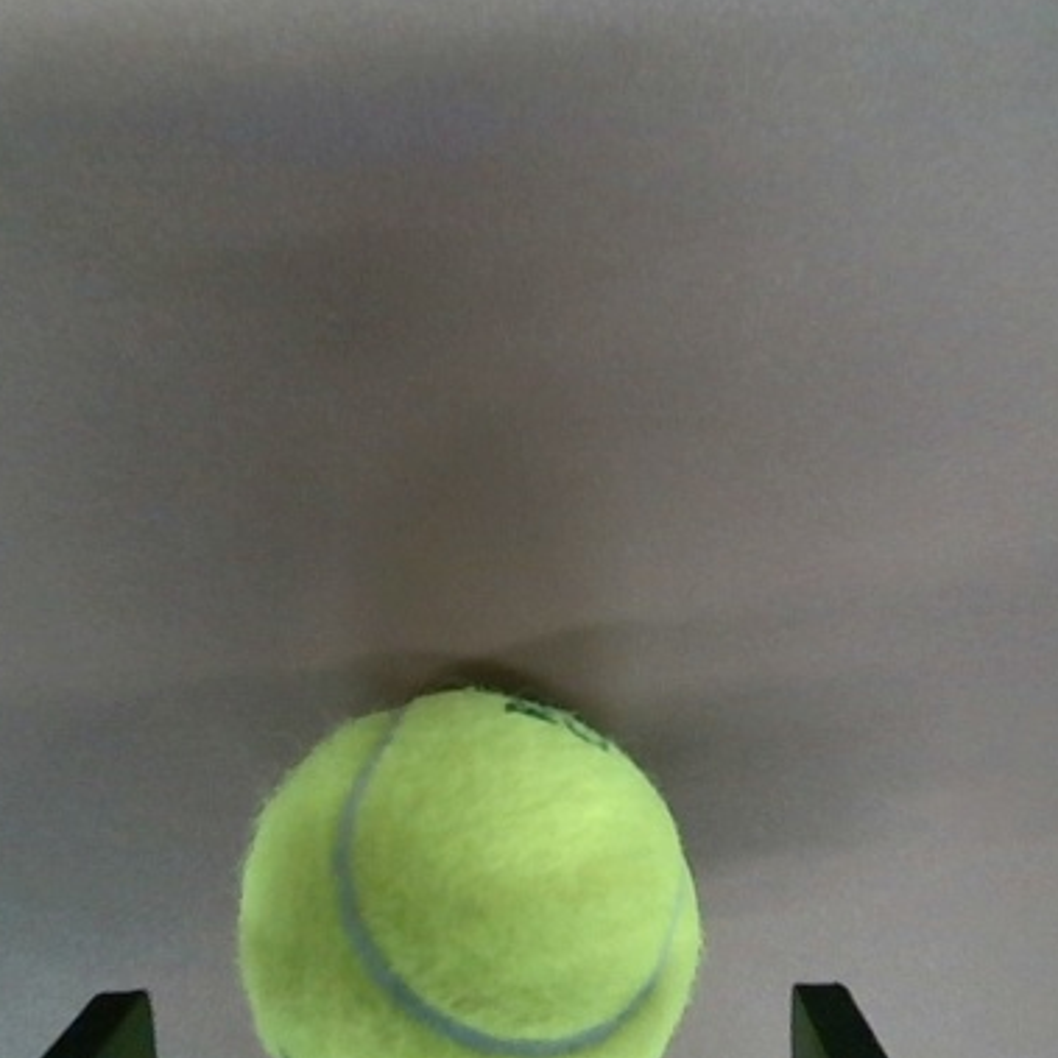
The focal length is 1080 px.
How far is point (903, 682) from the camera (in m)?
0.173
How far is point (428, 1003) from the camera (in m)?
0.125
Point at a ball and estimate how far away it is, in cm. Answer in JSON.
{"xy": [473, 925], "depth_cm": 12.6}
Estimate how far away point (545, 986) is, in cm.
12.7
